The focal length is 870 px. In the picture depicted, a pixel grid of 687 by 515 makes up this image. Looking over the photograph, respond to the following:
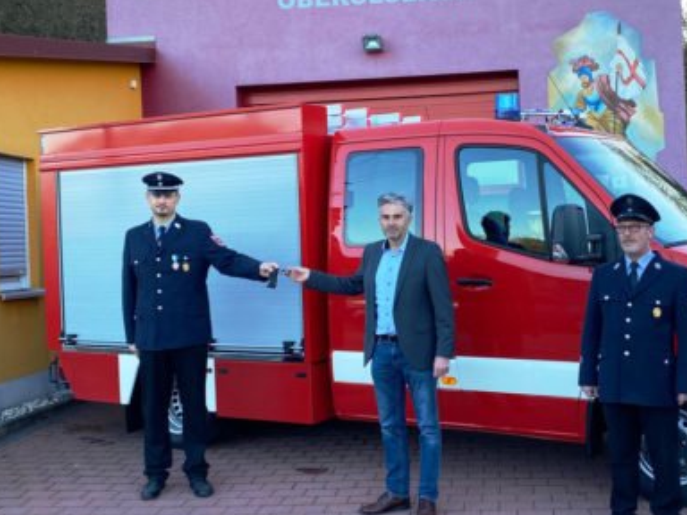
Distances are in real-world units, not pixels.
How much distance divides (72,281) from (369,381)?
9.27 feet

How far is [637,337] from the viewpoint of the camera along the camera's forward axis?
175 inches

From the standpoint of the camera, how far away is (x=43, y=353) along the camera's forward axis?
9.22 m

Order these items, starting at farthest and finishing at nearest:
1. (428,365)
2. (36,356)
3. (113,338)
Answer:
1. (36,356)
2. (113,338)
3. (428,365)

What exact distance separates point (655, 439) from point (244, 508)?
267 cm

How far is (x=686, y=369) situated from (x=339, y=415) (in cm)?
266

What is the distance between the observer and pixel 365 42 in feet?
36.4

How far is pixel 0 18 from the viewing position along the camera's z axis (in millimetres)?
22617

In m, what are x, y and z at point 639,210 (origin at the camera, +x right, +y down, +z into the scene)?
(1.55, -0.25, 4.43)

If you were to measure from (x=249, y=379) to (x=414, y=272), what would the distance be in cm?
201

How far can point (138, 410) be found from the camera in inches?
291

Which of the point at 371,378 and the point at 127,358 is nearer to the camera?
the point at 371,378

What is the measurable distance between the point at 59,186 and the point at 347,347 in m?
2.94

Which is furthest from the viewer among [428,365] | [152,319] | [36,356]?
[36,356]

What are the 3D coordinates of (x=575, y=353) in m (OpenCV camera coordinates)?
(1.41, 0.58, 5.19)

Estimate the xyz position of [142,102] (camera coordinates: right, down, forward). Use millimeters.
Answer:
(-2576, -2001, 11389)

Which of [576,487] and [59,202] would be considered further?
[59,202]

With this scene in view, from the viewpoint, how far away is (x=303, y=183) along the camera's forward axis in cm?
619

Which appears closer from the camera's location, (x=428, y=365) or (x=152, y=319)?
(x=428, y=365)

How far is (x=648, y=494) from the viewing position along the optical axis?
513 centimetres

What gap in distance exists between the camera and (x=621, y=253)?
4.95 metres

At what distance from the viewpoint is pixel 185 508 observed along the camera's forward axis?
5.83m

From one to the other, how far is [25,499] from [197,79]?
21.8ft
